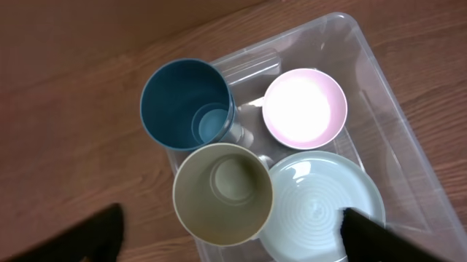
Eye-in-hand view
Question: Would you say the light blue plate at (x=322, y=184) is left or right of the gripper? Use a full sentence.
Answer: To line up with the light blue plate at (x=322, y=184), the gripper must shift right.

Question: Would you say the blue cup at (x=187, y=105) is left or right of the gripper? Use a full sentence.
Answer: To line up with the blue cup at (x=187, y=105), the gripper must shift left.

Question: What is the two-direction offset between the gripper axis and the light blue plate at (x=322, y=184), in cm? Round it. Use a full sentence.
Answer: It's 14 cm right and 17 cm down in the gripper's frame.

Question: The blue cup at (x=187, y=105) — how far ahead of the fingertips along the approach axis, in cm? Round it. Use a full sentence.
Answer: Depth-wise, along the approach, the blue cup at (x=187, y=105) lies in front of the fingers by 24 cm.

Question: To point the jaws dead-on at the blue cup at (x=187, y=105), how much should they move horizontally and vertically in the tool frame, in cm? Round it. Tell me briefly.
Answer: The gripper should go 7 cm left and 4 cm down.

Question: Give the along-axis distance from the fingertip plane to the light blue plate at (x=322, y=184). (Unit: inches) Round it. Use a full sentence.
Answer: Depth-wise, along the approach, the light blue plate at (x=322, y=184) lies in front of the fingers by 9 in.

